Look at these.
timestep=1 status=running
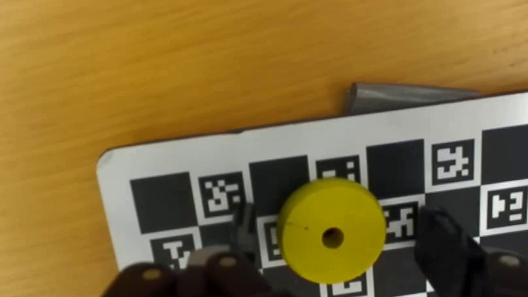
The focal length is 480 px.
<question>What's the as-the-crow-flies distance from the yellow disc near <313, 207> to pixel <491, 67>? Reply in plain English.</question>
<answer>The segment joining the yellow disc near <313, 207> and pixel <491, 67> has a length of 88 mm.</answer>
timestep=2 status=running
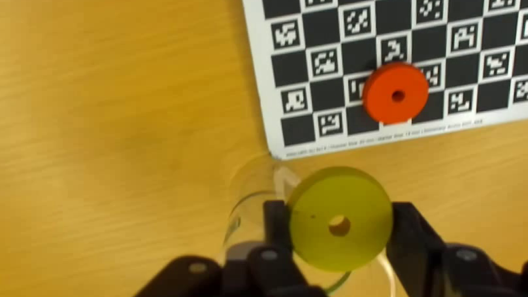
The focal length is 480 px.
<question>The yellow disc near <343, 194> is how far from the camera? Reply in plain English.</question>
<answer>The range from the camera to the yellow disc near <343, 194> is 161 mm.</answer>
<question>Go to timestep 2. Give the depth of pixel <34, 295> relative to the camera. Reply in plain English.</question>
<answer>The estimated depth of pixel <34, 295> from the camera is 341 mm.</answer>
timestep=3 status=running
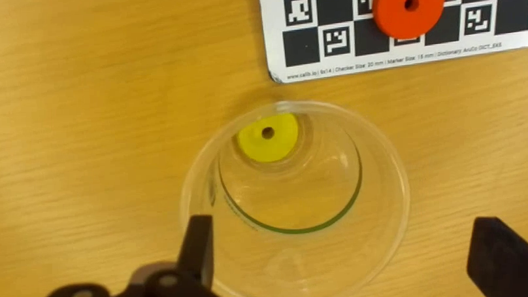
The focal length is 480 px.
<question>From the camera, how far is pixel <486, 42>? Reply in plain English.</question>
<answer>In this image, the depth of pixel <486, 42> is roughly 282 mm.</answer>
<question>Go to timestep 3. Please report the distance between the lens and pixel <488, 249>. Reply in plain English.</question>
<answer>The z-distance from the camera to pixel <488, 249> is 147 mm.</answer>
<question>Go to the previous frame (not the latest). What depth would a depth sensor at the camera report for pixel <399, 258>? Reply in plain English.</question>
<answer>Seen from the camera, pixel <399, 258> lies at a depth of 158 mm.</answer>
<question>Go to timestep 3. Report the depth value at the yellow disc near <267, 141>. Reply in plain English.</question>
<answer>In camera coordinates, the yellow disc near <267, 141> has a depth of 287 mm.</answer>
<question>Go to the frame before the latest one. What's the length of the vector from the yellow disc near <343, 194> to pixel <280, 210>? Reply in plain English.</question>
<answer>The distance separating the yellow disc near <343, 194> and pixel <280, 210> is roughly 22 mm.</answer>
